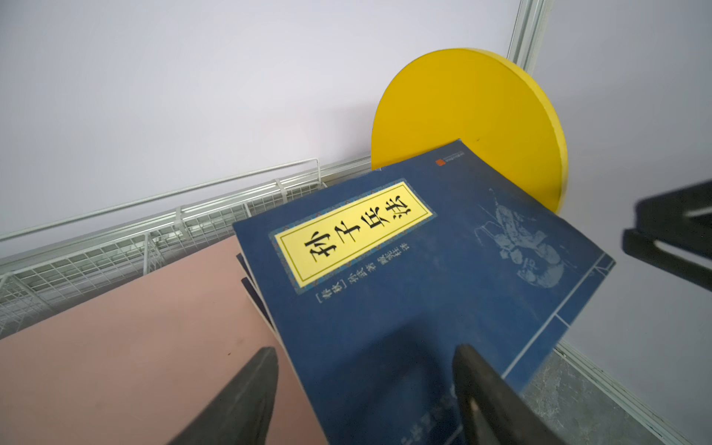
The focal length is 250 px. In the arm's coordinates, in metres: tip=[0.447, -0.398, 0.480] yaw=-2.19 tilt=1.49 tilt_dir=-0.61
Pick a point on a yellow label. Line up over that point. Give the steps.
Yellow label: at (320, 244)
Spot straight below the gripper: (359, 376)
Gap right in the picture ≈ -0.019 m
Gap up in the picture ≈ 0.055 m
Picture right, in the arm's axes = (cos(yaw), sin(yaw)) = (cos(-2.19), sin(-2.19)) = (-0.580, -0.814)
Picture up, in the arm's axes = (-sin(yaw), cos(yaw)) = (0.814, -0.580)
Move = gap right × picture right + gap up × picture up = -0.019 × (-0.580, -0.814) + 0.055 × (0.814, -0.580) = (0.056, -0.016) m
New position = tip + move = (0.447, -0.398) + (0.056, -0.016) = (0.503, -0.414) m
Distance to move = √(0.056² + (-0.016)²) = 0.058 m
Lined up to begin with (within 0.02 m)? 0.058 ≥ 0.02, so no
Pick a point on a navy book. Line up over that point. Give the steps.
Navy book: at (419, 260)
Spot straight below the gripper: (359, 376)
Gap right in the picture ≈ 0.033 m
Gap up in the picture ≈ 0.052 m
Picture right, in the arm's axes = (cos(yaw), sin(yaw)) = (cos(-2.19), sin(-2.19)) = (-0.580, -0.814)
Picture up, in the arm's axes = (-sin(yaw), cos(yaw)) = (0.814, -0.580)
Move = gap right × picture right + gap up × picture up = 0.033 × (-0.580, -0.814) + 0.052 × (0.814, -0.580) = (0.023, -0.057) m
New position = tip + move = (0.447, -0.398) + (0.023, -0.057) = (0.470, -0.455) m
Distance to move = √(0.023² + (-0.057)²) = 0.061 m
Lined up to begin with (within 0.02 m)? 0.061 ≥ 0.02, so no
